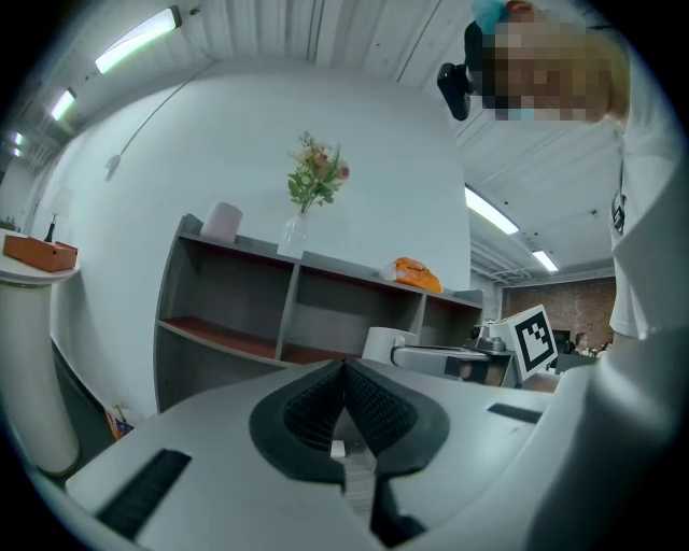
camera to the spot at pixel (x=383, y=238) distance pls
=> 53.2 centimetres
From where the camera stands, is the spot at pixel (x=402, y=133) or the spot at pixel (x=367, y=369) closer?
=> The spot at pixel (x=367, y=369)
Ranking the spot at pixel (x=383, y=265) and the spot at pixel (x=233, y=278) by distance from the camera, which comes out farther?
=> The spot at pixel (x=383, y=265)
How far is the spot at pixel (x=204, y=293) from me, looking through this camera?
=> 39.0 centimetres
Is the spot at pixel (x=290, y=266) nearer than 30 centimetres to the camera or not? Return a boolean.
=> False
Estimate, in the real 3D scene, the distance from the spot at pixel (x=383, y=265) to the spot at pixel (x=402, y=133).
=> 73.0 centimetres
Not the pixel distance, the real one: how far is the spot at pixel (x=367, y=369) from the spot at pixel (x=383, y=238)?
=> 49.2 centimetres
